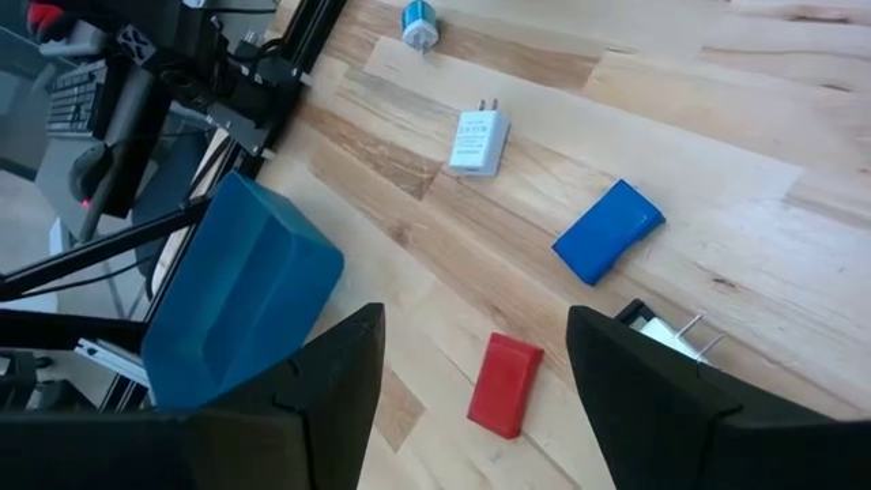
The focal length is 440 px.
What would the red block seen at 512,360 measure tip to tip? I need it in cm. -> 6.2 centimeters
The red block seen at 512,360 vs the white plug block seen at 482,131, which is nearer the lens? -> the red block
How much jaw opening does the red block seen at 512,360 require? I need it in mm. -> 35 millimeters
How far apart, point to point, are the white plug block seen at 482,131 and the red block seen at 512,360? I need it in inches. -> 6.9 inches
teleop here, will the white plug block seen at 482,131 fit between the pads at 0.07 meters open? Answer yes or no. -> yes
